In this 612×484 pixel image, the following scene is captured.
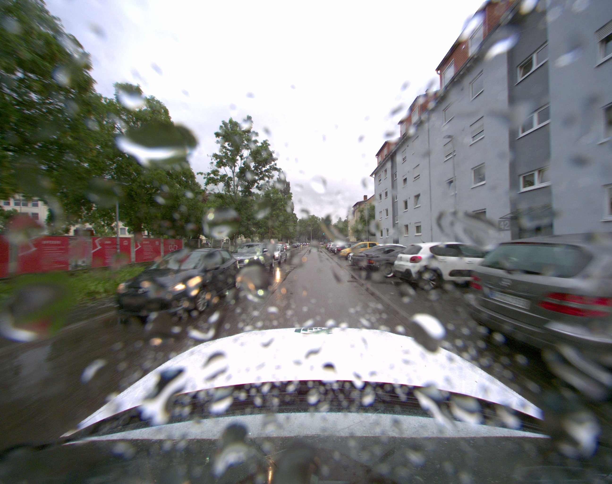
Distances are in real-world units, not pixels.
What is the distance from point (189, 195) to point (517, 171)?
782 inches

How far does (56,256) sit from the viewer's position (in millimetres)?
9276

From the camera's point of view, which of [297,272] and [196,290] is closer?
[196,290]

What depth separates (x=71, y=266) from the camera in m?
9.88

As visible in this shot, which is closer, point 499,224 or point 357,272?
point 357,272

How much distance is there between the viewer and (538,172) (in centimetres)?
1085

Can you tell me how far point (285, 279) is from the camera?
948 centimetres

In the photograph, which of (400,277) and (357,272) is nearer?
(400,277)

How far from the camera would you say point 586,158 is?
8.58 metres

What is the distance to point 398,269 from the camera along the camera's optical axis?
790cm

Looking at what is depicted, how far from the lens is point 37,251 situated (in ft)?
28.3

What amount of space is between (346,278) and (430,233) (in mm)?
14220

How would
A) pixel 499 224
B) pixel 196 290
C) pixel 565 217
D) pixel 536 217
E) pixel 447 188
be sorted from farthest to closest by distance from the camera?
pixel 447 188, pixel 499 224, pixel 536 217, pixel 565 217, pixel 196 290

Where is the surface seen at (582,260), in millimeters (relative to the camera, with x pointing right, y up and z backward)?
(4233, -304, -3566)

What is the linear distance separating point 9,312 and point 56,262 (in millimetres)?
5748

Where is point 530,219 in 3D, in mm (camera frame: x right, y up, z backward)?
(10809, 1003, -11232)

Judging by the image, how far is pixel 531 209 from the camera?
429 inches

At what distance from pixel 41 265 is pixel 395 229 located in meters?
30.0

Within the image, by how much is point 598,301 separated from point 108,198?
82.4 ft

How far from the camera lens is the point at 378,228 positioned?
36.6m

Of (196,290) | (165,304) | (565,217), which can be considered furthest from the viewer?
(565,217)

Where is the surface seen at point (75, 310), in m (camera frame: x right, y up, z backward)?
(-5.77, -1.69, -5.63)

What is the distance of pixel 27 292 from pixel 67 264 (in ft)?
16.6
